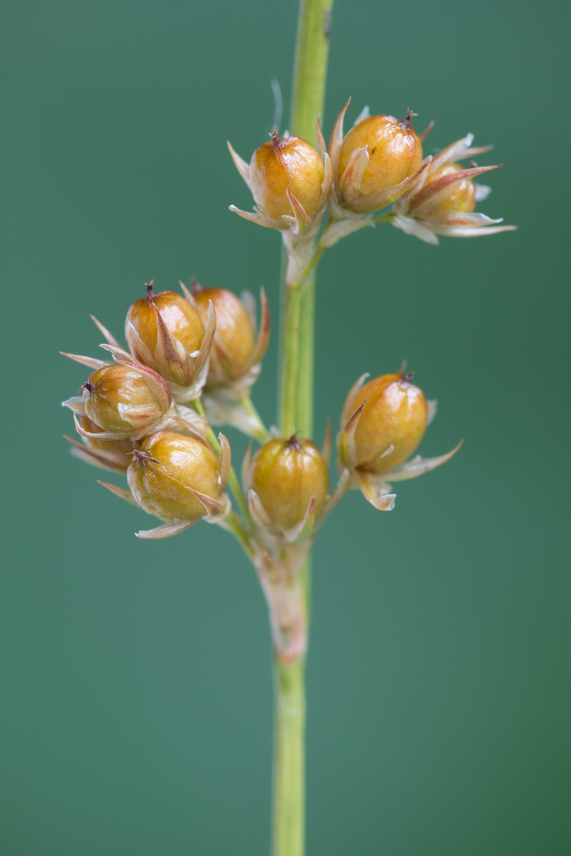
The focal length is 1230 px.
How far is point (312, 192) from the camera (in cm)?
3.6
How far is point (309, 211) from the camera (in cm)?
3.6
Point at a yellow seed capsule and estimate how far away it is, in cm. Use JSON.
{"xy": [164, 334], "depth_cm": 3.6}
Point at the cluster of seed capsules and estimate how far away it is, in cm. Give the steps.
Position in the image: (228, 349)
Opposite edges: (145, 534), (427, 130)
Span in pixels = √((427 − 145)² + (534 − 130)²) = 493 px
Real span ≈ 1.5 cm
Distance = focal length × real span ÷ span in pixels = 1230 × 1.5 ÷ 493 = 3.7 cm
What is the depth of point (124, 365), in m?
0.035
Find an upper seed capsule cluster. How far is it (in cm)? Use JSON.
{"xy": [364, 183], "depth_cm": 3.6}
